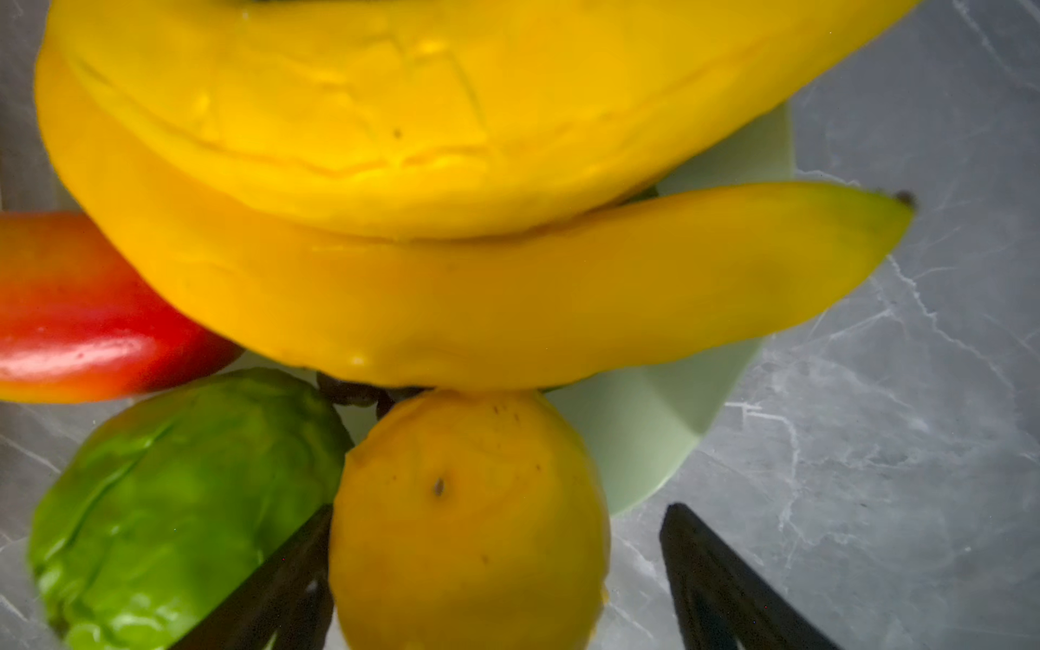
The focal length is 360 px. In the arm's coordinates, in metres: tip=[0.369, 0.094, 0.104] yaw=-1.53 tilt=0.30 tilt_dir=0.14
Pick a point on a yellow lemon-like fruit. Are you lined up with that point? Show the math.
Yellow lemon-like fruit: pixel (468, 518)
Spot straight below the gripper: (511, 526)
Offset right in the image: about -0.007 m
Offset up in the image: about 0.017 m
Image right, in the arm's axes = (cos(yaw), sin(yaw)) = (cos(-1.53), sin(-1.53)) = (0.041, -0.999)
Image up, in the arm's axes = (-sin(yaw), cos(yaw)) = (0.999, 0.041)
Move = offset right * image right + offset up * image up = -0.007 * (0.041, -0.999) + 0.017 * (0.999, 0.041) = (0.017, 0.008) m
New position = tip + move = (0.369, 0.094) + (0.017, 0.008) = (0.386, 0.102) m
Distance to move = sqrt(0.017^2 + 0.008^2) = 0.019 m
Lined up (within 0.02 m)? 0.019 < 0.02, so yes
